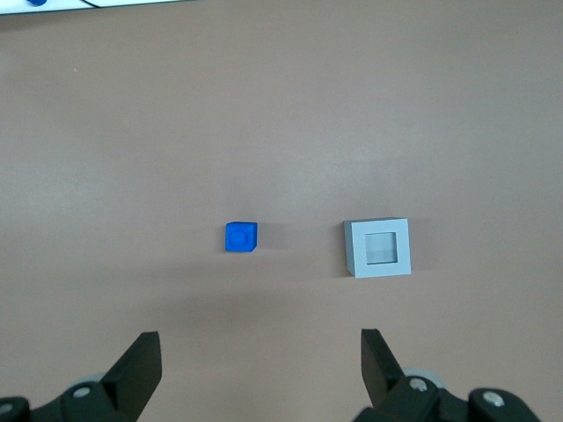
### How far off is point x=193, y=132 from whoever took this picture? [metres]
0.626 m.

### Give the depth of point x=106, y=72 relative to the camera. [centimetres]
62.6 cm.

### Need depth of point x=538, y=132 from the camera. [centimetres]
61.7 cm.

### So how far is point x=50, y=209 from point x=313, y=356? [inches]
22.3 in.

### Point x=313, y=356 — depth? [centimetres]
63.1 cm.

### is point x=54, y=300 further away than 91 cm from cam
Nope.

